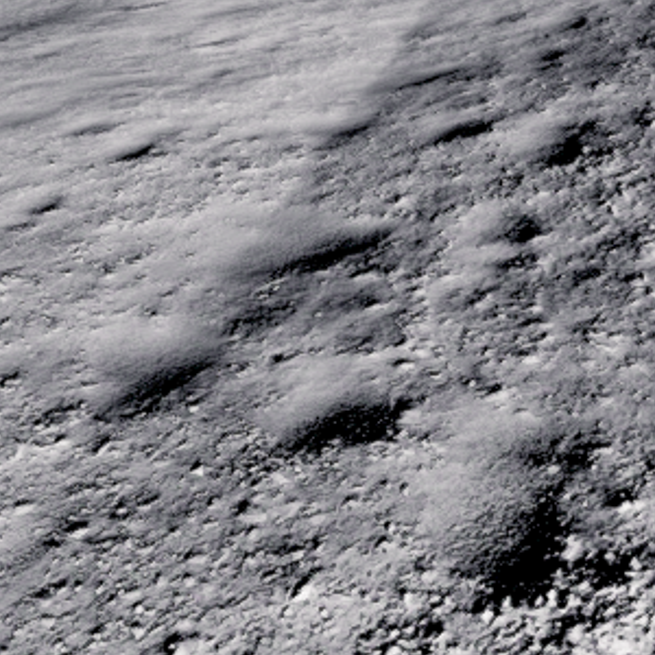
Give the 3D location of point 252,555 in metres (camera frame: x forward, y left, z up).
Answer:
(2.92, 0.33, -0.96)

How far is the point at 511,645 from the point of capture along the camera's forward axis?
259 centimetres

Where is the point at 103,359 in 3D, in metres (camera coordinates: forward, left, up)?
(4.26, 1.42, -0.20)

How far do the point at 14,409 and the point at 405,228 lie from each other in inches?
122

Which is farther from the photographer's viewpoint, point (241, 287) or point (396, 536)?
point (241, 287)

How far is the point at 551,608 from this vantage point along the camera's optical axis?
2708 mm

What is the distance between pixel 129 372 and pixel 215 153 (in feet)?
11.7

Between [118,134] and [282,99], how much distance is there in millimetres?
2002

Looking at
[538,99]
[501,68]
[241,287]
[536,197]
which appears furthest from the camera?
[501,68]

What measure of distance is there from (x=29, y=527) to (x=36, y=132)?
6107 mm

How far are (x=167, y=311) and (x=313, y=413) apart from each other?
5.14ft

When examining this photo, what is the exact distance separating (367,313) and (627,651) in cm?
242

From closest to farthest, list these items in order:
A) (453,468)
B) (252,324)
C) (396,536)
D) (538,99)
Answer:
(396,536), (453,468), (252,324), (538,99)

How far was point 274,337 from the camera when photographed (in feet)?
14.3

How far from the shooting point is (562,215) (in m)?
5.30

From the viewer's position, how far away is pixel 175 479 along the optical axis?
334cm

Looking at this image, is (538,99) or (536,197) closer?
(536,197)

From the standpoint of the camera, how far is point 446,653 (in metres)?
2.56

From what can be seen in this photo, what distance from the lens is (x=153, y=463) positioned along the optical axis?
3.44 meters

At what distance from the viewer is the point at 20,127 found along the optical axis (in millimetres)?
8079

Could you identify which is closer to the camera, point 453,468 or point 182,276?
point 453,468

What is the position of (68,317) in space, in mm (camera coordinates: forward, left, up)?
(4662, 1806, 69)

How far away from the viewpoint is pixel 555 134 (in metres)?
6.46
